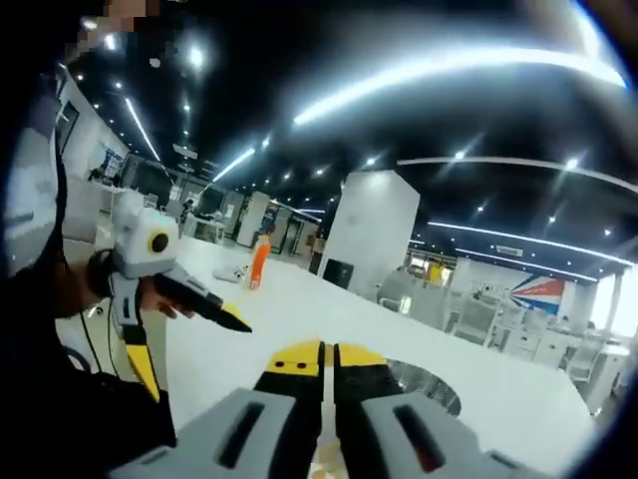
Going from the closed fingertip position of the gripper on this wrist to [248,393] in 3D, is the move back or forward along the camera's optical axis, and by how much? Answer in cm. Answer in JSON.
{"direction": "back", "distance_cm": 7.4}

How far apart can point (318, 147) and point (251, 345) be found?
149.07 inches

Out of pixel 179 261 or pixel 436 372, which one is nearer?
pixel 436 372

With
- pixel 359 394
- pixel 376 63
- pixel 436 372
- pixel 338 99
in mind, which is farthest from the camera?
pixel 338 99

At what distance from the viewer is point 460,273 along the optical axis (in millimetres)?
6785

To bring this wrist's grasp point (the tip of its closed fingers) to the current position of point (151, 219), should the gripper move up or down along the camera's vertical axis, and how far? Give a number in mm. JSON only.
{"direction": "up", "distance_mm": 78}

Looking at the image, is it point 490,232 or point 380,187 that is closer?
point 380,187

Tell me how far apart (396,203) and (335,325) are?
3020 mm

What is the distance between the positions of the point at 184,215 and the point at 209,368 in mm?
6465

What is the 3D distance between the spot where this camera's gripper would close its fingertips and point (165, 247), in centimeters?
19.9

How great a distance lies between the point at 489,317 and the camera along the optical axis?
1.648m

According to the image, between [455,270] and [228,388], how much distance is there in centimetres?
826.6

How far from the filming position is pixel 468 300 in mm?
1937

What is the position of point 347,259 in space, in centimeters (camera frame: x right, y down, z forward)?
(30.8, 29.2, 336.1)

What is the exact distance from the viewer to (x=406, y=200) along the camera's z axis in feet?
11.644

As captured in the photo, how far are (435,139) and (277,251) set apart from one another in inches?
182.46

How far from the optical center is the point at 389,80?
5.163ft

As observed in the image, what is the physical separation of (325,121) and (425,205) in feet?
9.531

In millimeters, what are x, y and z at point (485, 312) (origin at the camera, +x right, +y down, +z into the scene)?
(1701, 767, 1706)

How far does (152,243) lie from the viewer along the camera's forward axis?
0.158 metres

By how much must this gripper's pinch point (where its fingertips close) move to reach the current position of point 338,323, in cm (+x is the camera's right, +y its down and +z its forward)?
(2.8, 26.1, 64.2)

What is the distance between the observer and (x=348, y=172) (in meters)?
4.224

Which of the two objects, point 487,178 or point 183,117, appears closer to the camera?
point 487,178

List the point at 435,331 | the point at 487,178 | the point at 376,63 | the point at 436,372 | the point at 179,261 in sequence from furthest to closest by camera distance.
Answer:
the point at 487,178 → the point at 376,63 → the point at 435,331 → the point at 179,261 → the point at 436,372

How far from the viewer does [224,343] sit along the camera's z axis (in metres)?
0.373

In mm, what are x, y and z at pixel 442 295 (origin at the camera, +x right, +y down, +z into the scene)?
(1238, 588, 1999)

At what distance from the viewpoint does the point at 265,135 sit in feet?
12.019
